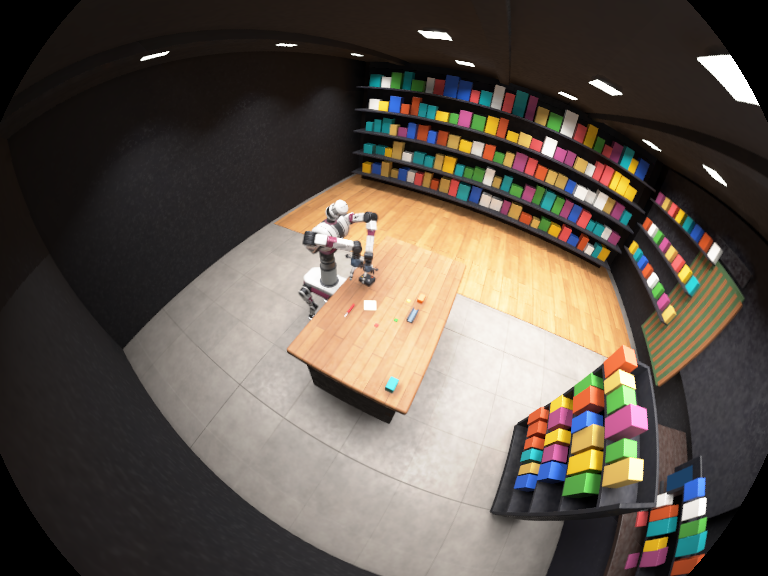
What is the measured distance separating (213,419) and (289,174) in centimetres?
411.8

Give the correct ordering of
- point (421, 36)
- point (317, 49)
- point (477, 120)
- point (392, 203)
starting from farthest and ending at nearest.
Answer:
point (392, 203) > point (477, 120) > point (317, 49) > point (421, 36)

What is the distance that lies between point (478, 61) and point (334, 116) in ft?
10.502

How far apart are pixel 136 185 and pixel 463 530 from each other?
4793mm

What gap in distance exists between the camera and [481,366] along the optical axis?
8.526ft

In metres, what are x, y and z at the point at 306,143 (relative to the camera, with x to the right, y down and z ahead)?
(-1.491, -2.781, 4.144)

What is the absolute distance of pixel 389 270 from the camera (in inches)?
93.22

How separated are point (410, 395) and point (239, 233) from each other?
145.58 inches

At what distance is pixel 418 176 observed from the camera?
4969mm

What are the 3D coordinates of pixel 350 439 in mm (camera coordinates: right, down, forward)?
(-299, 1350, 1954)

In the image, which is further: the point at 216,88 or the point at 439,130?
the point at 439,130

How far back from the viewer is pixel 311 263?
139.40 inches

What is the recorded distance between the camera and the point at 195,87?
1.738m

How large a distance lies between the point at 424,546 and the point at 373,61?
7.913 m

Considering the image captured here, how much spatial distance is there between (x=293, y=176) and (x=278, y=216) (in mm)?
823

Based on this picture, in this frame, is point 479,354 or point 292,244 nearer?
point 479,354

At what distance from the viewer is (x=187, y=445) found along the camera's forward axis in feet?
5.123

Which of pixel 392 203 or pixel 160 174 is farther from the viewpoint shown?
pixel 392 203

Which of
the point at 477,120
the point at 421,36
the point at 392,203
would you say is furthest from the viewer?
the point at 392,203

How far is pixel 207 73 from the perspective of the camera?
1.749 m

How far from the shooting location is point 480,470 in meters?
1.780

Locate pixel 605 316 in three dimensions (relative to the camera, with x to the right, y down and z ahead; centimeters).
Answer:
(404.2, 52.0, 332.5)

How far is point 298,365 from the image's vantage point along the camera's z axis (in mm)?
2420
